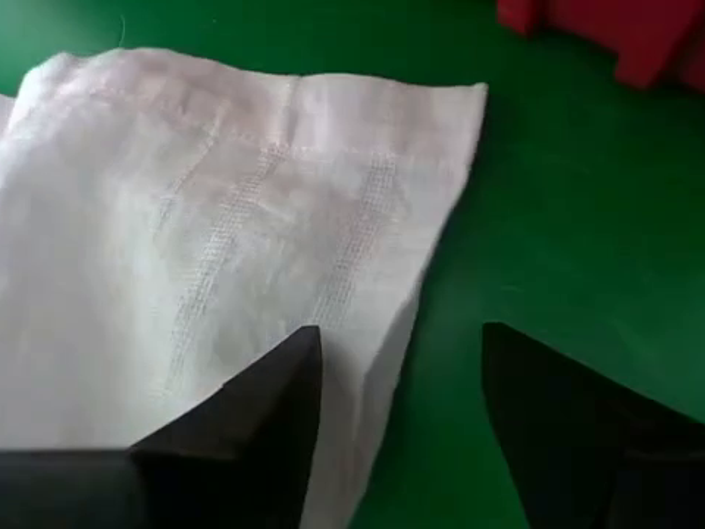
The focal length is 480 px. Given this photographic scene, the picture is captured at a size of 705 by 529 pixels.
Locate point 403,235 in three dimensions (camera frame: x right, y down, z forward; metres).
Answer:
(0.012, -0.007, 0.115)

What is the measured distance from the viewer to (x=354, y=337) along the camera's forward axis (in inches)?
4.30

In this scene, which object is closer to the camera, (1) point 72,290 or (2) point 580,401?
(2) point 580,401

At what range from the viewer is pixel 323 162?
12.4 centimetres

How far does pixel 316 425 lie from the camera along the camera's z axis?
9.2cm

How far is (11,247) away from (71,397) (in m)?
0.045

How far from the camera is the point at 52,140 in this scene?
134 mm

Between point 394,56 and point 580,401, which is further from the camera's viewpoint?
point 394,56

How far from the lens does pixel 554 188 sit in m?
0.113

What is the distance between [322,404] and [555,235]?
67mm

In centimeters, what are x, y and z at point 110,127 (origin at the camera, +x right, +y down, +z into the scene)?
(-6.8, -3.9, 13.4)

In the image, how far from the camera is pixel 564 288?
109 mm

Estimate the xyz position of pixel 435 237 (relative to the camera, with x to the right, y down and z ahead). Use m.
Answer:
(0.020, -0.007, 0.114)

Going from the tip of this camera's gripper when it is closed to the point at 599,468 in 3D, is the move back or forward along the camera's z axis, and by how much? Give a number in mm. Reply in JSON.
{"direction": "back", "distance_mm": 47}

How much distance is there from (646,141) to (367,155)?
6.7 centimetres

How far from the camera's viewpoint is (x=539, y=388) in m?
0.077

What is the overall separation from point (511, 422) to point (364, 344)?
0.036 metres

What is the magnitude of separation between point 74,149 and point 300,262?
7.5 cm

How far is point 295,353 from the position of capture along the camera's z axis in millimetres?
84

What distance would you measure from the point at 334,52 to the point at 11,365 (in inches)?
4.79

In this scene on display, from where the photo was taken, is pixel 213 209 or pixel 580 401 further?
pixel 213 209

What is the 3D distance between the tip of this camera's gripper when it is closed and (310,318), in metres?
0.023

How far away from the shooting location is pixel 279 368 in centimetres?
7.7

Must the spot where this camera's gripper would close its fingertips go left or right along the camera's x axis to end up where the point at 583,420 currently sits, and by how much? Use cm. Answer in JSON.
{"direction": "right", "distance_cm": 2.0}

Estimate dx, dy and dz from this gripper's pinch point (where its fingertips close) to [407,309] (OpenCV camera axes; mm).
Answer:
(1, -8, 2)
